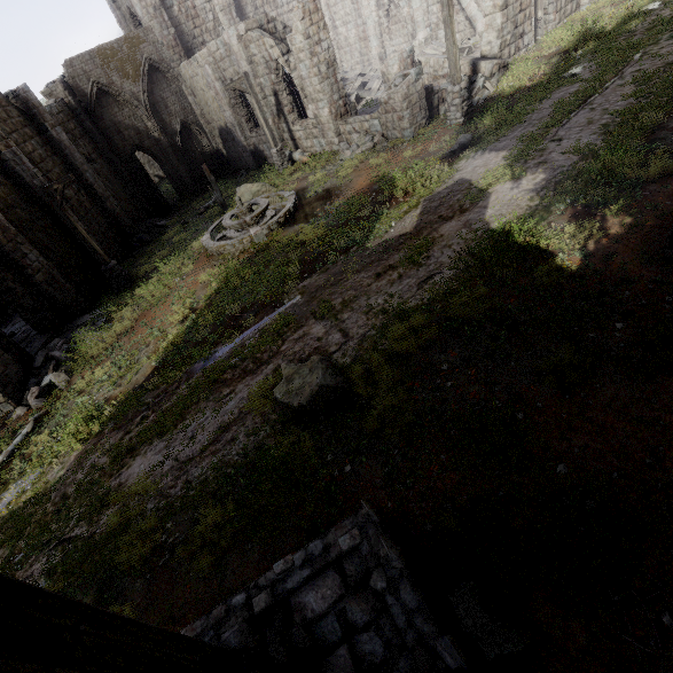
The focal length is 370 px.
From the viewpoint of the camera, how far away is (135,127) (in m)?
25.5

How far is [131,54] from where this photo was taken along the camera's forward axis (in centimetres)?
2418

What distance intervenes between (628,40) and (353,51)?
24.7 m

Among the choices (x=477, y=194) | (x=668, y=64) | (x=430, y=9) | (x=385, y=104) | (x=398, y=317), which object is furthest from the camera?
(x=430, y=9)

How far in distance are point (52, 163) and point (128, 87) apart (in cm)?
966

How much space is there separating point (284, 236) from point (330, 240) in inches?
97.2

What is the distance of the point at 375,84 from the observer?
25785 mm

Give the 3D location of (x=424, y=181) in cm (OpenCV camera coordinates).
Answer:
(281, -493, 1193)

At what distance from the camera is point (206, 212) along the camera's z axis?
21.7 meters

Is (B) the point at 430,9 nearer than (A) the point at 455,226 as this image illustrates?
No

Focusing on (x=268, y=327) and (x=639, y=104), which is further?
(x=639, y=104)

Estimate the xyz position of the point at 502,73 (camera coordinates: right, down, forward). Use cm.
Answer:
(754, -1191, 1719)

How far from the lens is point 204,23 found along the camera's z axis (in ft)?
87.3

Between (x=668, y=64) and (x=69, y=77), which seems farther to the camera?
(x=69, y=77)

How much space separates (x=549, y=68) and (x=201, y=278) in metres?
16.4

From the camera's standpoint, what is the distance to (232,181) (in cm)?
2524

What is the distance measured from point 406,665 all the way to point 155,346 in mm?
10175

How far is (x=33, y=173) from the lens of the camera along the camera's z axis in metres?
16.5

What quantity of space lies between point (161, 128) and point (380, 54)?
18.1 meters

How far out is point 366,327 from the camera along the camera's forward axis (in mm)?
7854

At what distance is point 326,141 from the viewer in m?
19.4

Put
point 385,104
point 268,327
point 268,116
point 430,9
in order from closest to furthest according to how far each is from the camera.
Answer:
point 268,327 → point 385,104 → point 268,116 → point 430,9

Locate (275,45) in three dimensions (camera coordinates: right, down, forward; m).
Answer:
(-2.96, -14.09, 18.09)
